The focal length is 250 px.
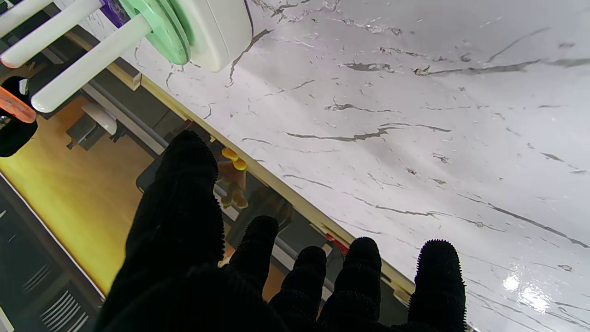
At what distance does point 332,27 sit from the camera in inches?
4.79

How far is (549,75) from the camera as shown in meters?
0.078

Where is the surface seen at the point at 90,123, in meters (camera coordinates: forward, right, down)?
(0.797, -0.621, -0.161)

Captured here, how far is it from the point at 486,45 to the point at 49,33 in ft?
0.797

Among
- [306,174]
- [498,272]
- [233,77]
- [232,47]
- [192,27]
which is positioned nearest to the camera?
[192,27]

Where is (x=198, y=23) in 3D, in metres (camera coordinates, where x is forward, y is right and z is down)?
(0.134, -0.047, -0.081)

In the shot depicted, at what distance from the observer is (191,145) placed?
8.6 cm

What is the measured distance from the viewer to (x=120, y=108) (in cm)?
80.5

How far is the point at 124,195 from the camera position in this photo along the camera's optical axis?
0.734 metres

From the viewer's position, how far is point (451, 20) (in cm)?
8.5

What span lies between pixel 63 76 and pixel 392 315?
2.337 ft

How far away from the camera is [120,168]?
755 millimetres

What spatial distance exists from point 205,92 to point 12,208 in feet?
2.723

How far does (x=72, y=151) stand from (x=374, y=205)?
3.024 ft

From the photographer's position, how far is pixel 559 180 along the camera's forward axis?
0.332ft

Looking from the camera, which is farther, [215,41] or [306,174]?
[306,174]

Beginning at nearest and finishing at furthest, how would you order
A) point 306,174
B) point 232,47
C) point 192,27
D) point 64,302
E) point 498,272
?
1. point 192,27
2. point 232,47
3. point 498,272
4. point 306,174
5. point 64,302

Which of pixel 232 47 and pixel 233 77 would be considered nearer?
pixel 232 47

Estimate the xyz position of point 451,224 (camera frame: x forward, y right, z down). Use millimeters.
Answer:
(179, 119, 36)

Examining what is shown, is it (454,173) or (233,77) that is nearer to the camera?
(454,173)

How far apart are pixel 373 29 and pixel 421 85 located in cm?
3.3

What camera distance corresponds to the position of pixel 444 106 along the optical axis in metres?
0.112

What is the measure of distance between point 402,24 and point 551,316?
235 mm
